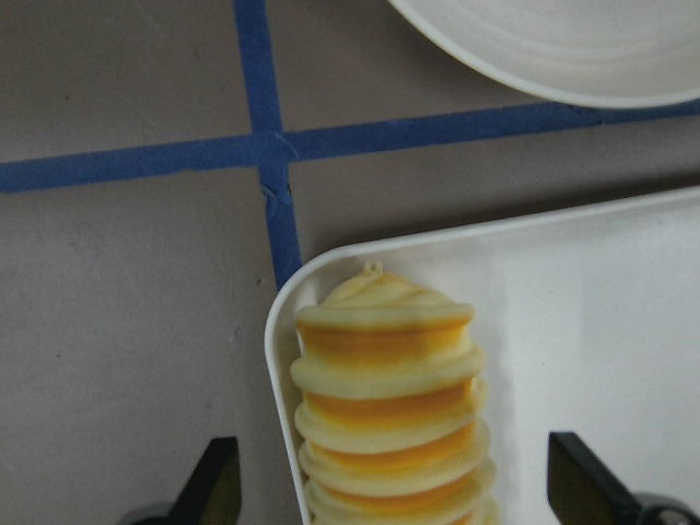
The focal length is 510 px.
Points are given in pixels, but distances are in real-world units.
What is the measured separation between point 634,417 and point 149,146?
21.3 centimetres

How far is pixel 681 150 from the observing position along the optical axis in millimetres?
182

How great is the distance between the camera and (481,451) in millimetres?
164

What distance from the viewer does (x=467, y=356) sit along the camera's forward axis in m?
0.159

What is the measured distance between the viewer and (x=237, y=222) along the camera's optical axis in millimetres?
176

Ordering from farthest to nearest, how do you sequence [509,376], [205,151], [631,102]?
1. [509,376]
2. [205,151]
3. [631,102]

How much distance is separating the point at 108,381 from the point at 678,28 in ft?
0.752

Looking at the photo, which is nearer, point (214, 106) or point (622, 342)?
point (214, 106)

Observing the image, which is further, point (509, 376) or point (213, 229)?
point (509, 376)

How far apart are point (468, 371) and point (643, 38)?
12.1 cm

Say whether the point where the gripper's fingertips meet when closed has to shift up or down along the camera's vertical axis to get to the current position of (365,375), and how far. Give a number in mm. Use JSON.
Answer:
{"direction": "up", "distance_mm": 24}

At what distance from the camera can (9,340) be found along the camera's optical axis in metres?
0.180

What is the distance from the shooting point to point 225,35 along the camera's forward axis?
0.160 m

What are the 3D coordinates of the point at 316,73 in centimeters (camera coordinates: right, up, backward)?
(-1.2, 6.1, -16.6)

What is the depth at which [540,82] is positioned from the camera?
5.76 inches

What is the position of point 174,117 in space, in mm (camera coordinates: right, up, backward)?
(-58, 47, -165)

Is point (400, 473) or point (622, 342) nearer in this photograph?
point (400, 473)

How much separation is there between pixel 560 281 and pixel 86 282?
170 mm

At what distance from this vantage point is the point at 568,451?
0.431ft

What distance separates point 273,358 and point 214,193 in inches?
2.36

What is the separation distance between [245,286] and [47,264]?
67mm

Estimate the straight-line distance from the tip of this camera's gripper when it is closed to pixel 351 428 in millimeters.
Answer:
16

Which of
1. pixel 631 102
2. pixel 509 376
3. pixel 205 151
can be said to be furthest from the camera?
pixel 509 376

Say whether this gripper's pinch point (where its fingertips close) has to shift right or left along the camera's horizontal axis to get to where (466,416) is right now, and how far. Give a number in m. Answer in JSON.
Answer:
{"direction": "right", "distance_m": 0.024}

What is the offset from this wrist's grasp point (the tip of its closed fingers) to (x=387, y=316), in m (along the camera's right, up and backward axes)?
(-0.001, 0.042, 0.009)

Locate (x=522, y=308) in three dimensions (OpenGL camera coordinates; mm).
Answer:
(64, -17, -191)

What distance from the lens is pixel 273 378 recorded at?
0.583 ft
